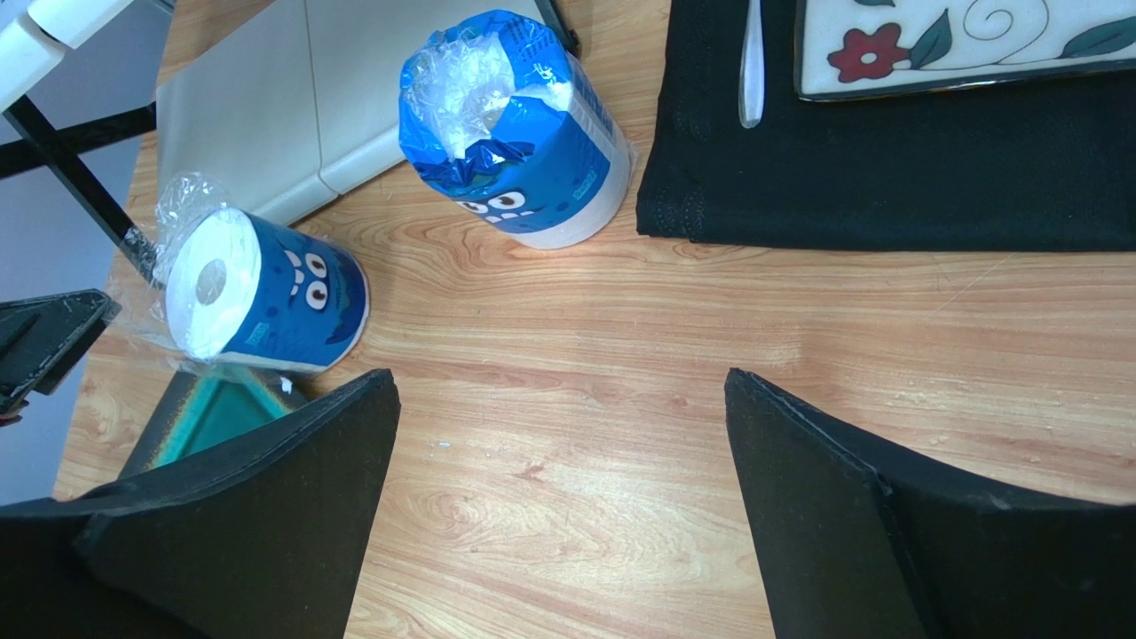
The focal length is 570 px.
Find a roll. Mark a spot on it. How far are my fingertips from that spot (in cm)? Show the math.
Where the fingertips would meet: at (558, 383), depth ≈ 14.9 cm
Roll: at (266, 287), depth ≈ 39.1 cm
Ahead = object depth − fingertip depth = 39.1 − 14.9 = 24.2 cm
Right of the fingertips ≈ -20.1 cm
Down from the fingertips ≈ -3.8 cm
Total distance = √(ahead² + right² + down²) = √(24.2² + (-20.1)² + (-3.8)²) = 31.7 cm
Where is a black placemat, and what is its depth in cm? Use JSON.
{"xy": [991, 167], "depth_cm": 28.9}
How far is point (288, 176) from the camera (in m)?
0.512
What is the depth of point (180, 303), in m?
0.419
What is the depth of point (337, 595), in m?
0.112
